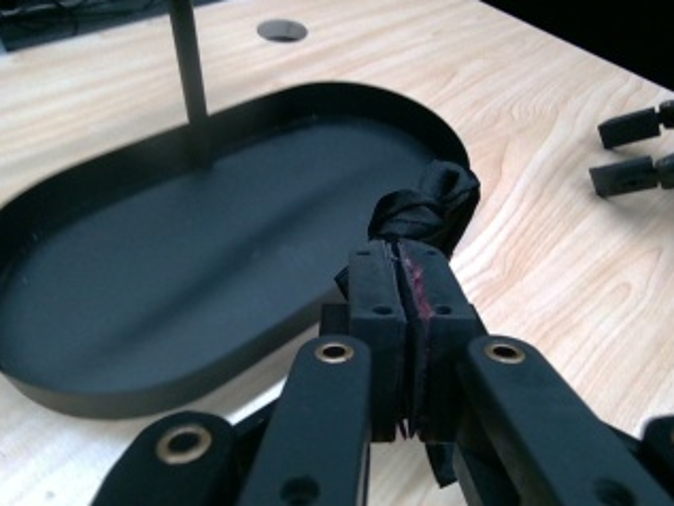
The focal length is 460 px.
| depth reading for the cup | Not in view. |
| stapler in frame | No. |
